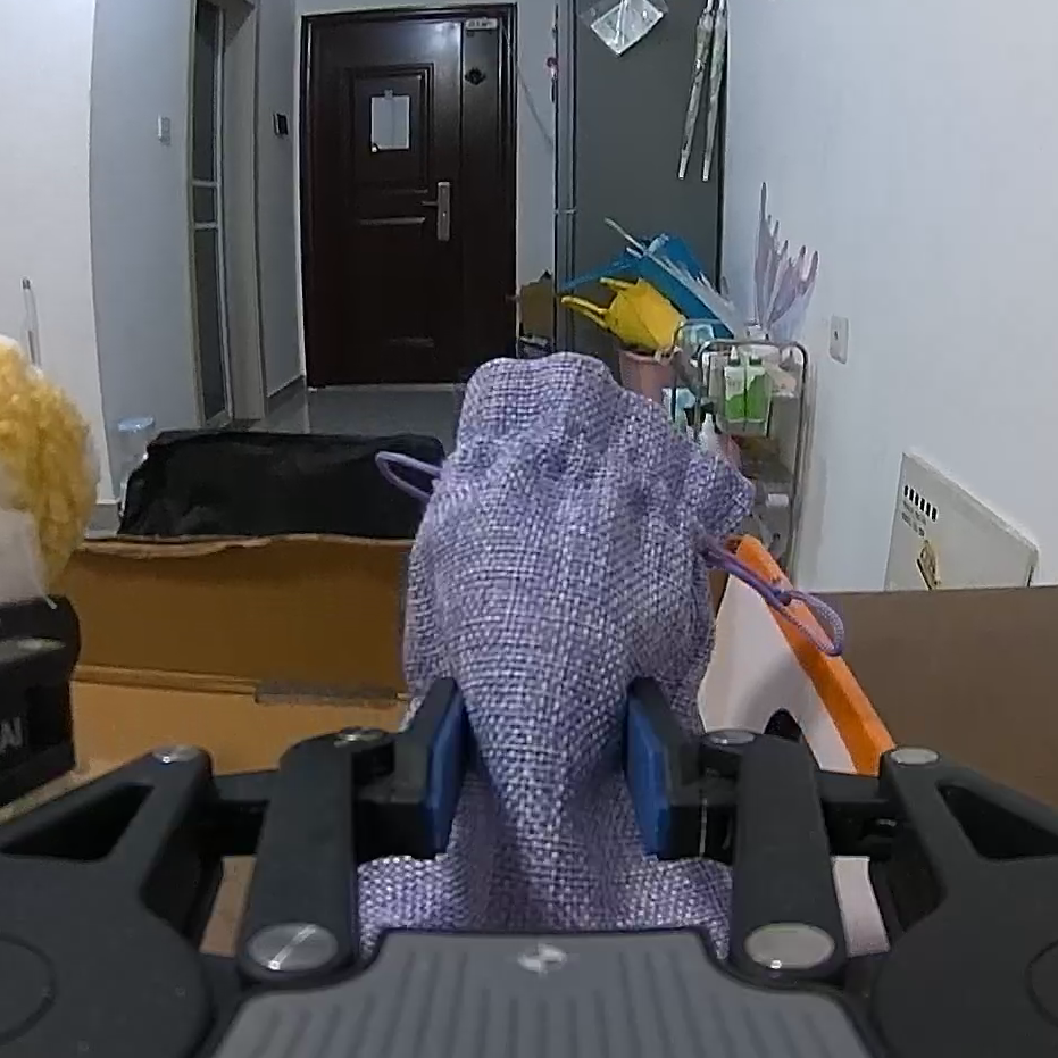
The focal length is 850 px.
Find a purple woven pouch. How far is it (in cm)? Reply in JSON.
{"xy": [558, 574], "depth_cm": 15.2}
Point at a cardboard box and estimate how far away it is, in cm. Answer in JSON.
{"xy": [243, 651], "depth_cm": 32.0}
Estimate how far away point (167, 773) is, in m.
0.09
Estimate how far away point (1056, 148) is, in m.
0.80
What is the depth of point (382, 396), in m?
4.51
